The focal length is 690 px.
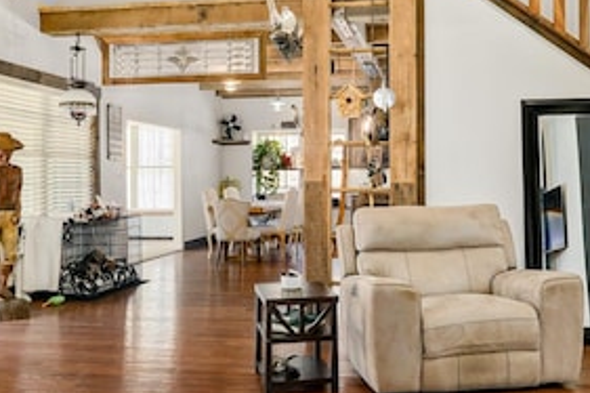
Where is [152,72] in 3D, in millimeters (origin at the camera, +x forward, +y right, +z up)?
(8341, -1718, 1513)

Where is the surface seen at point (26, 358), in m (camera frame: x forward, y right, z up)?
(4.43, -1.66, -0.99)

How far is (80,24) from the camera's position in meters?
6.98

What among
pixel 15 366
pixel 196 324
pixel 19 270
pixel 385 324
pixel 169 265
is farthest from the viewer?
pixel 169 265

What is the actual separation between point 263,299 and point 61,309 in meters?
3.12

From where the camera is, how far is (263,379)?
3668mm

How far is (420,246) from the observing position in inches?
160

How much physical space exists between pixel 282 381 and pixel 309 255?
1590 mm

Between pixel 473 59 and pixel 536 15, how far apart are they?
530 mm

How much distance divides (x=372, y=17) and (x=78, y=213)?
3.58m

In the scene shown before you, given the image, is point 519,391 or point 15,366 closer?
point 519,391

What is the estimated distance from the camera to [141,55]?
833 cm

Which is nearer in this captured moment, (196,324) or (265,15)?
(196,324)

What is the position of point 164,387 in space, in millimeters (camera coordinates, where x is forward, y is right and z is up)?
(3760, -683, -1007)

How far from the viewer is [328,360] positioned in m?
4.25

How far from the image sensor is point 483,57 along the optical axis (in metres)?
4.85

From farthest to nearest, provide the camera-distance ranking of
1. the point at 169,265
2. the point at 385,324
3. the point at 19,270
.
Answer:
the point at 169,265, the point at 19,270, the point at 385,324

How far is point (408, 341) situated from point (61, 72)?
5.52m

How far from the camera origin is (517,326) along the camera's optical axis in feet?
11.5

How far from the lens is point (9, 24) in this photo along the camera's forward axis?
21.3 ft

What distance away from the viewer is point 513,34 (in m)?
4.80

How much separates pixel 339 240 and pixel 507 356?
3.84ft
